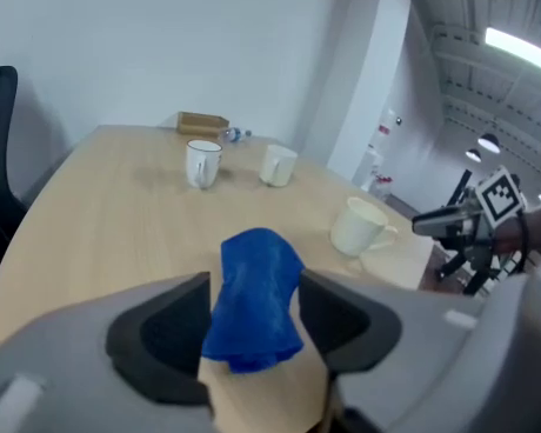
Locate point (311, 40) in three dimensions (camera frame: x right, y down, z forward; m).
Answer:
(0.289, -1.041, 0.758)

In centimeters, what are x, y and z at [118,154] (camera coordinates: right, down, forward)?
(-42.4, -16.0, 36.6)

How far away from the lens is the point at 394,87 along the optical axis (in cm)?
158.8

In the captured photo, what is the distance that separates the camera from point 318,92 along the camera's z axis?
1041 mm

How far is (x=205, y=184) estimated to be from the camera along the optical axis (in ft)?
1.20

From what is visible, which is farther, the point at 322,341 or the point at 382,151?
the point at 382,151

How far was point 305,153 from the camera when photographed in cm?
130.6

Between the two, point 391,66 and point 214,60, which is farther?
point 391,66

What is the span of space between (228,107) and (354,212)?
0.83 m

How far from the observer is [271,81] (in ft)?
2.70

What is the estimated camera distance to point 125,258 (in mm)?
188

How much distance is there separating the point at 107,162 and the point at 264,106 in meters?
0.87

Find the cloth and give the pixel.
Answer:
(254, 293)

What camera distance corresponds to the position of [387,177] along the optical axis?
2.78m

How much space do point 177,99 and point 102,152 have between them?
46.7cm

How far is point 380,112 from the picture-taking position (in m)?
1.17

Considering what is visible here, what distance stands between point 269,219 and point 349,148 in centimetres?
115.6

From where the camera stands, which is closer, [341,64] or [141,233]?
[141,233]
